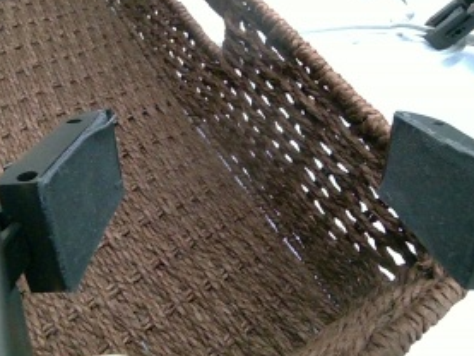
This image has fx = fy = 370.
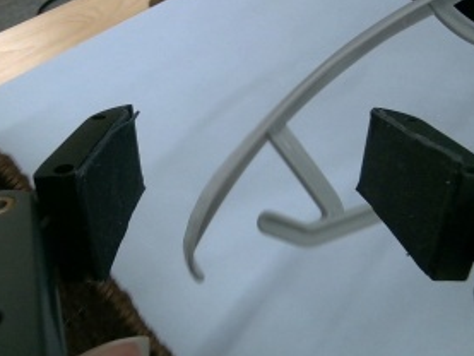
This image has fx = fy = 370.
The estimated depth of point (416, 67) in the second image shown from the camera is 444 millimetres.
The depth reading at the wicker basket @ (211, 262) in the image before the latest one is 221 millimetres.
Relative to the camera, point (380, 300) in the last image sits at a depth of 283 millimetres.
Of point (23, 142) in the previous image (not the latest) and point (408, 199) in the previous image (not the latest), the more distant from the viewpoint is point (23, 142) in the previous image (not the latest).
